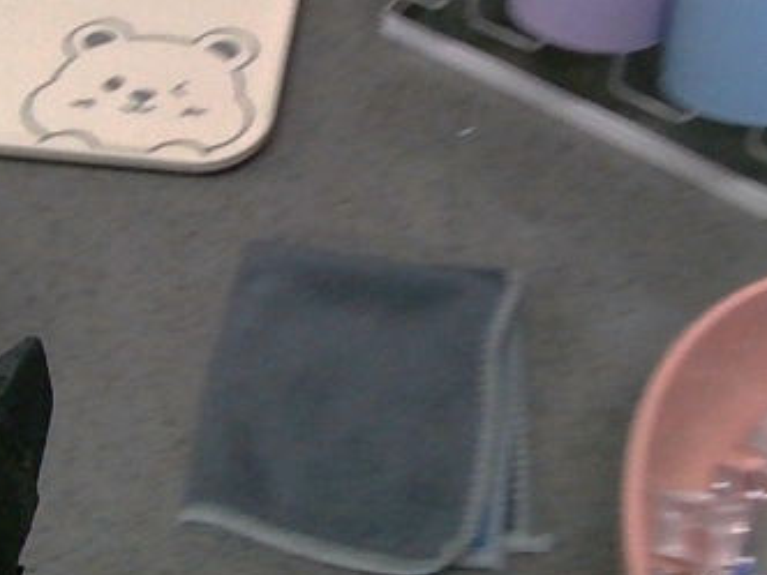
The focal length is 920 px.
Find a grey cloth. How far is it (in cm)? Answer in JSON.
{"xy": [361, 444], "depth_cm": 34.1}
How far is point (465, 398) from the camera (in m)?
0.349
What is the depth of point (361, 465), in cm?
33.6
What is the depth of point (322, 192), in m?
0.439
